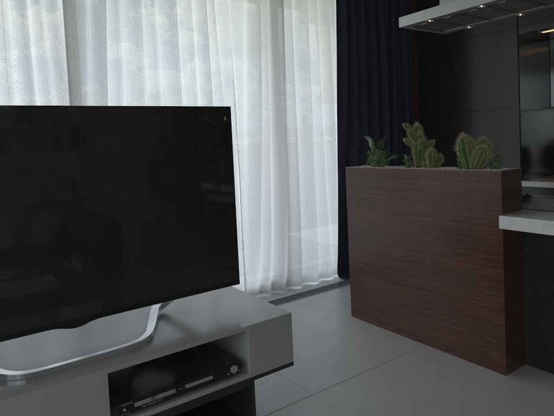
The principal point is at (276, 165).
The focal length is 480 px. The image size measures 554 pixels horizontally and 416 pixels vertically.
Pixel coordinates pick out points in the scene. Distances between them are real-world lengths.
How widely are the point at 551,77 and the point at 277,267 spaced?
8.82ft

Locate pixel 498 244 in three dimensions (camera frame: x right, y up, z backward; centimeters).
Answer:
(103, -37, -223)

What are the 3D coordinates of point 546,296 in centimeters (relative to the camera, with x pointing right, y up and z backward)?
(126, -61, -224)

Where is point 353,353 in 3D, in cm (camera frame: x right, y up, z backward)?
(40, -100, -254)

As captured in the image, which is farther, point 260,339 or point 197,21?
point 197,21

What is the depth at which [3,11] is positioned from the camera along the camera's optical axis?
8.47ft

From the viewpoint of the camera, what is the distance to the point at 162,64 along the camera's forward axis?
3.14 meters

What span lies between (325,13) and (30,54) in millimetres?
2210

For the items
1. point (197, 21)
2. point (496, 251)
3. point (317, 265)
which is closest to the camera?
point (496, 251)

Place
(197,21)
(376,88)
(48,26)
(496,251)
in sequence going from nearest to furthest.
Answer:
(496,251), (48,26), (197,21), (376,88)

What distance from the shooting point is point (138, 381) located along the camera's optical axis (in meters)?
1.57

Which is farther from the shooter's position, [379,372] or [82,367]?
[379,372]

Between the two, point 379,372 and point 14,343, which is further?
point 379,372

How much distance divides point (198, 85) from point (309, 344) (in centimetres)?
181

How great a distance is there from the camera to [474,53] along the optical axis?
3907mm

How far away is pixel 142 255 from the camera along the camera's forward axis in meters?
1.67

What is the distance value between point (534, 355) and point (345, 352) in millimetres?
914

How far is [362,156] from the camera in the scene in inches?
160

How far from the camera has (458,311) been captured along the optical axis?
2.43 meters

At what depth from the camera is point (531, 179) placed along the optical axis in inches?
147

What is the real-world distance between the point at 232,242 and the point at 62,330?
684 millimetres

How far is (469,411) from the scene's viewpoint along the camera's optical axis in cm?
197

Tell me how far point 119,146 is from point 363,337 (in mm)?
1859
